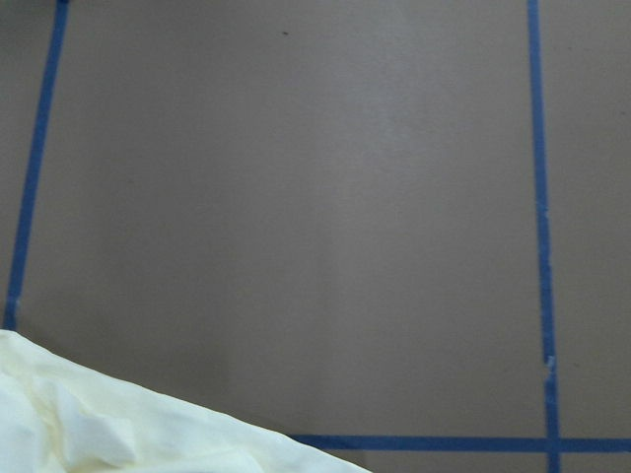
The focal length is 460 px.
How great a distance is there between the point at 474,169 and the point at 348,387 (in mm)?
198

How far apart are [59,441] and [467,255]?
1.054ft

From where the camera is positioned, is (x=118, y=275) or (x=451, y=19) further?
(x=451, y=19)

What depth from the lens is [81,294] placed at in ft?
1.090

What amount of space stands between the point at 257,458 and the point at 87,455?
115 mm

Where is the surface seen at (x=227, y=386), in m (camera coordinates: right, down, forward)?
(-0.064, 0.108, 0.326)

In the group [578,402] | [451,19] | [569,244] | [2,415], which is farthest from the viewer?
[451,19]

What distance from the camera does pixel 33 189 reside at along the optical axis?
0.346 m

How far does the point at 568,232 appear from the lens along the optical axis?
14.29 inches

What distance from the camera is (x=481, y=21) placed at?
1.302 feet

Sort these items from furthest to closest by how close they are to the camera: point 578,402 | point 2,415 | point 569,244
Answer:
1. point 569,244
2. point 578,402
3. point 2,415

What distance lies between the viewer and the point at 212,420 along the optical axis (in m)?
0.315

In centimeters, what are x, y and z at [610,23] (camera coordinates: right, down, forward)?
(26.2, -18.9, 40.4)

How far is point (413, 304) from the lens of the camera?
34.5 cm

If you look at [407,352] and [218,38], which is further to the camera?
[218,38]

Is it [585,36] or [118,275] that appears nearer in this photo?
[118,275]

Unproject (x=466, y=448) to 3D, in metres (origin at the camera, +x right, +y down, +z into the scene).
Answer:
(0.107, 0.153, 0.326)

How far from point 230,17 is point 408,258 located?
0.821ft

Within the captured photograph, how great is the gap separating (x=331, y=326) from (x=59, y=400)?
0.644ft

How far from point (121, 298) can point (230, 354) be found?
9.0 cm

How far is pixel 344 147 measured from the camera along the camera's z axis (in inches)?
14.45

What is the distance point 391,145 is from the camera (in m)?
0.370

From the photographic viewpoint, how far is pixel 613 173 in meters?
0.375
